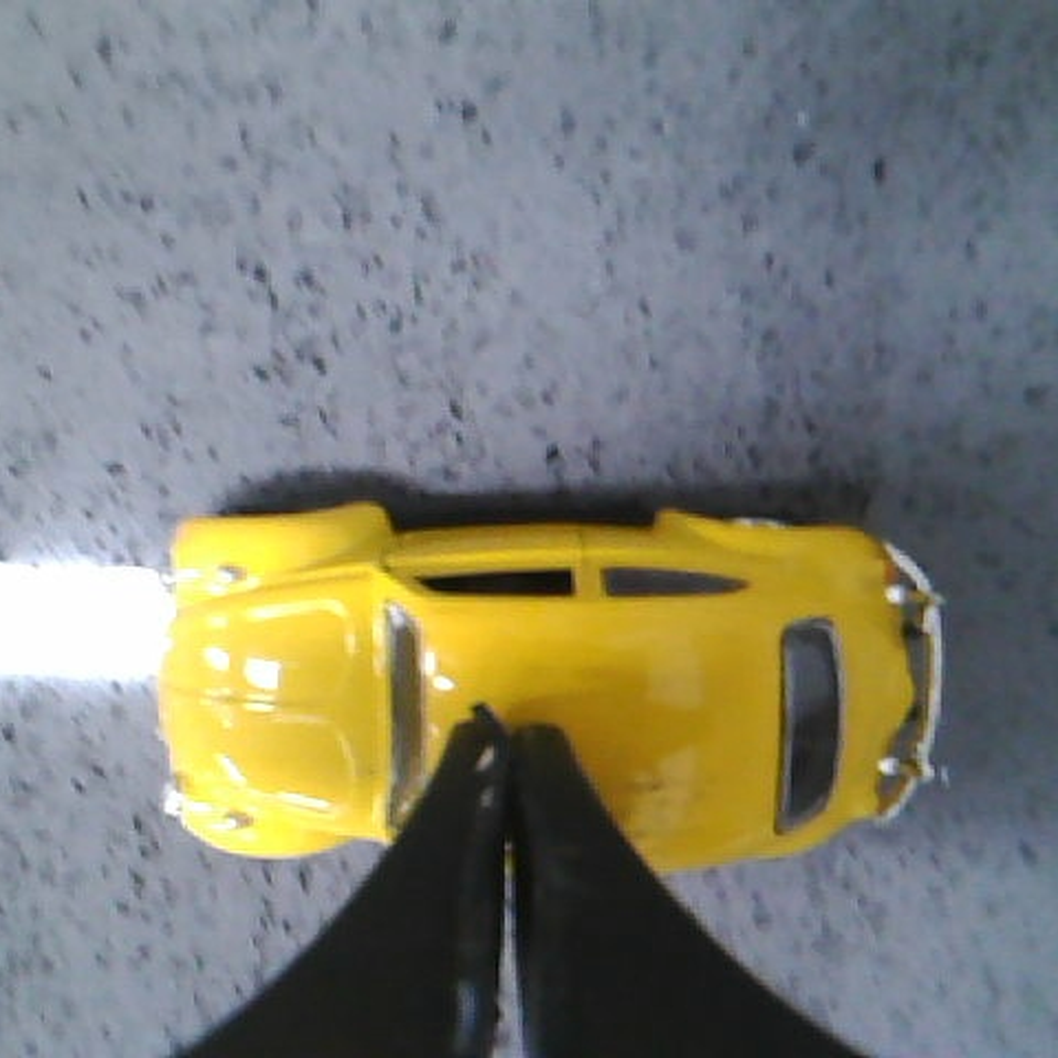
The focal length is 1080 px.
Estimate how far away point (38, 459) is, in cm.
15.8
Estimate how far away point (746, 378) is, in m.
0.156
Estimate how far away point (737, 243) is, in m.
0.153
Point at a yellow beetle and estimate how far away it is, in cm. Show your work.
Pixel: (739, 673)
Edge pixels: (162, 676), (937, 698)
Size in pixels = sqrt((937 - 162)^2 + (698 - 676)^2) = 775 px
True size: about 9.9 cm
Depth = focal length * true size / size in pixels = 1080 * 9.9 / 775 = 13.8 cm
